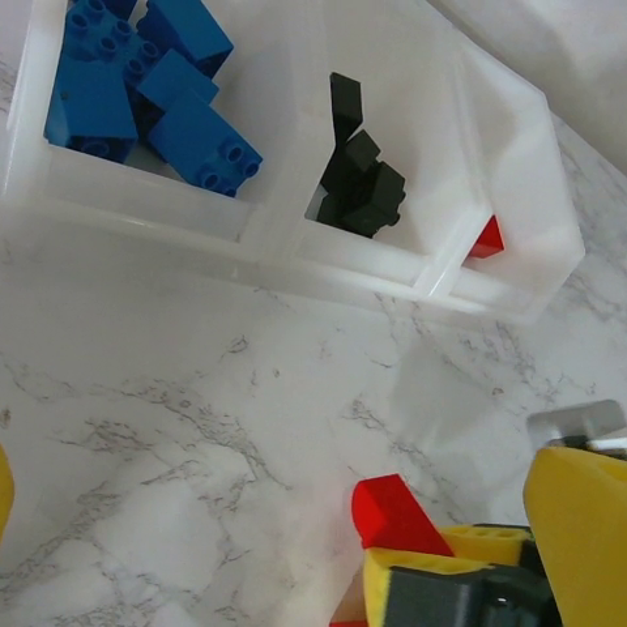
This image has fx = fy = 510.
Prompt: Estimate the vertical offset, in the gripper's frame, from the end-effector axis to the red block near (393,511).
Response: Down: 13.5 centimetres.

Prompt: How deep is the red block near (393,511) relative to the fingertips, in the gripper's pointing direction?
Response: 10.1 centimetres.

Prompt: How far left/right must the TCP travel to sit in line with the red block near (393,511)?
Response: Right: 6.2 centimetres.

